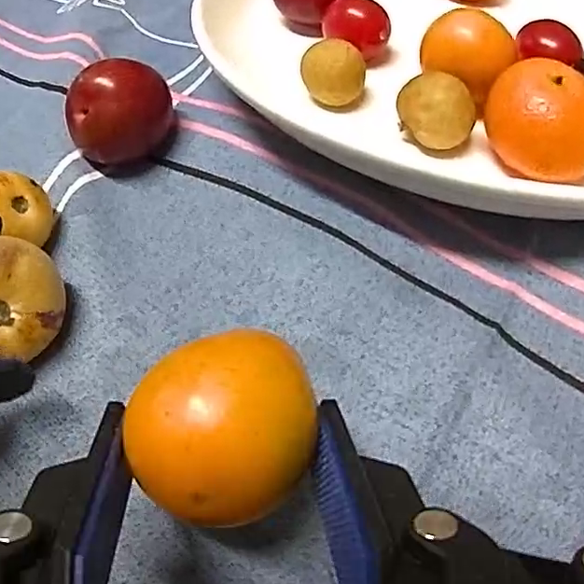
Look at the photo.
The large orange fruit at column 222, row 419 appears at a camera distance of 3.8in.
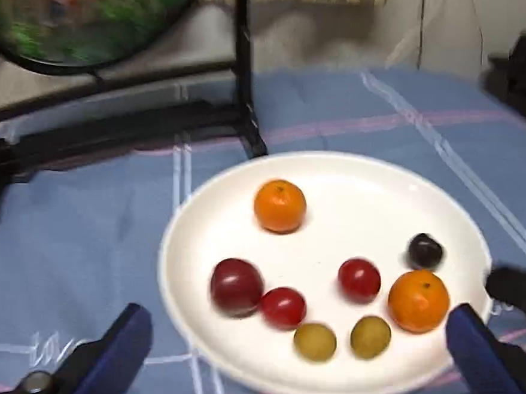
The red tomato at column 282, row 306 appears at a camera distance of 9.2in.
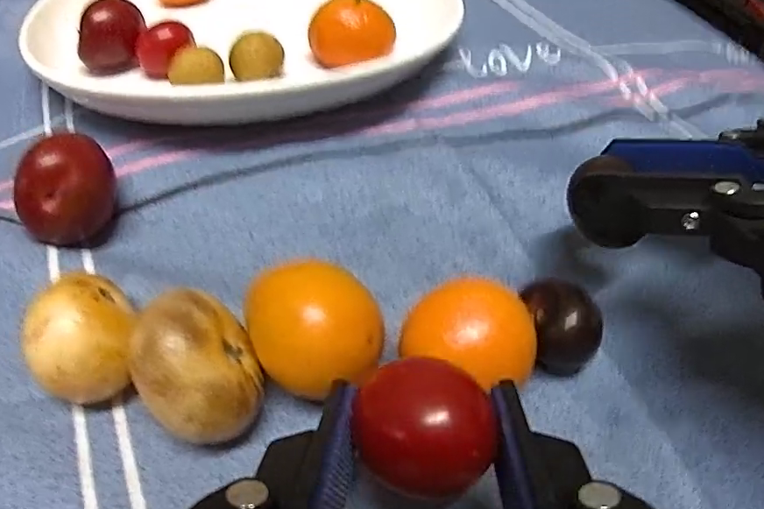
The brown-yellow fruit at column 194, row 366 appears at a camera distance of 4.6in.
